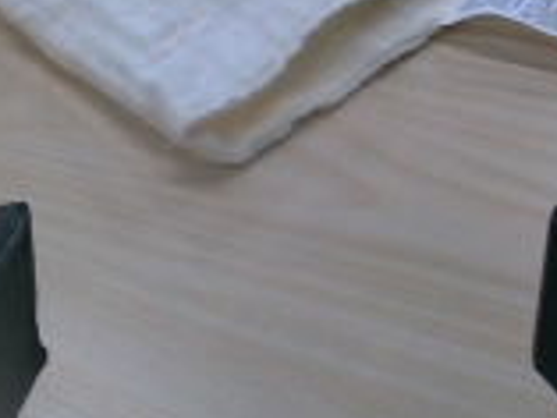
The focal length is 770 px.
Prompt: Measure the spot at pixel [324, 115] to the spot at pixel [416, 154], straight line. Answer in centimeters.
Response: 3.1cm

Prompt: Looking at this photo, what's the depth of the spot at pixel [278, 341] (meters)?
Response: 0.171m

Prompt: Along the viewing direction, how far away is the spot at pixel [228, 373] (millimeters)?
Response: 167mm

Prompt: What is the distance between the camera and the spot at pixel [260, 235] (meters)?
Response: 0.194m

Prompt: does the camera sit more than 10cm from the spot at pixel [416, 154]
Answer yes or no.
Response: yes

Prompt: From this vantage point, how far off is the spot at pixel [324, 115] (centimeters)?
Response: 22.5cm

